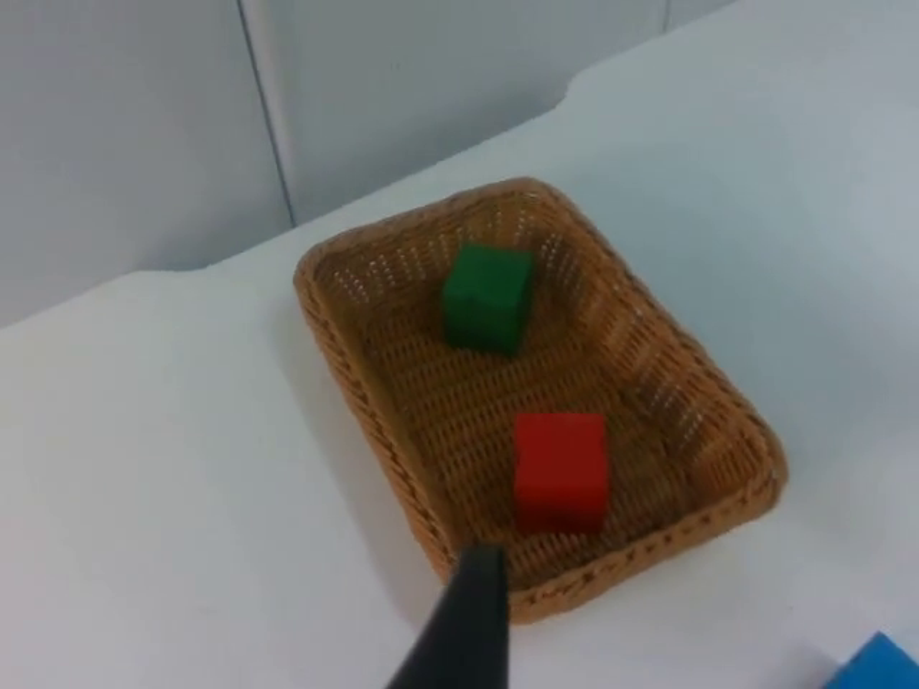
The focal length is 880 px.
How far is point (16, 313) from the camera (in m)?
0.617
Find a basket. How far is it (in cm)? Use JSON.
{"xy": [697, 462], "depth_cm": 51.4}
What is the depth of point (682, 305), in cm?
62.1
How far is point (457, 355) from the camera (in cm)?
58.3
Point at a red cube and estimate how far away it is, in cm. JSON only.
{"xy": [563, 467], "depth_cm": 46.5}
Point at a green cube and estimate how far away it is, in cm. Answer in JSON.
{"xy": [490, 283], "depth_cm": 55.1}
